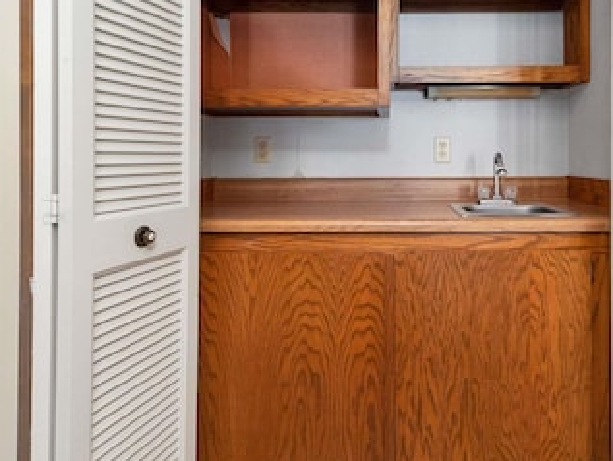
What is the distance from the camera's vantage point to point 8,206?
1671mm

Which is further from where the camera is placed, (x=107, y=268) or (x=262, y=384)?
(x=262, y=384)

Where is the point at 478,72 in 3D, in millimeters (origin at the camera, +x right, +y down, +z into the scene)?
(654, -598, 2089)

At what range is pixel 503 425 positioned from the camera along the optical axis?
1.76 meters

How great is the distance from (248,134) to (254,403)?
1132 mm

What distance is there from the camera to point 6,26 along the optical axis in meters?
1.62

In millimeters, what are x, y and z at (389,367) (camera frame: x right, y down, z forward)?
(264, 407, 1797)

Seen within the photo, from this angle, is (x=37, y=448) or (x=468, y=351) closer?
(x=37, y=448)

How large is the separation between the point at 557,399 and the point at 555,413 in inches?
1.7

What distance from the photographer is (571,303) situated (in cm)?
169

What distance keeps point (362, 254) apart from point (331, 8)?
46.7 inches

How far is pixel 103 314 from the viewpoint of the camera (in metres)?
1.34

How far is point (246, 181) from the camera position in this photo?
99.3 inches

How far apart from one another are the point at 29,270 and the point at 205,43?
1083 millimetres

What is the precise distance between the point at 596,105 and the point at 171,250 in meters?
1.57

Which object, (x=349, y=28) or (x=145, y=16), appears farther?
(x=349, y=28)

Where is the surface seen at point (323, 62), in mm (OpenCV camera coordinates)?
(84, -714, 2439)

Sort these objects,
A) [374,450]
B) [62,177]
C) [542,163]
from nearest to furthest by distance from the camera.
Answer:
[62,177] < [374,450] < [542,163]

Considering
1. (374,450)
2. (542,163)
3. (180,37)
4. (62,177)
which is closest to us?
(62,177)

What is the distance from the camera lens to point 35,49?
46.4 inches

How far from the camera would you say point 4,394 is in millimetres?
1726

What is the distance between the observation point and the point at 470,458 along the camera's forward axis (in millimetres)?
1788

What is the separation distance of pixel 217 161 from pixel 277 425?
114 centimetres
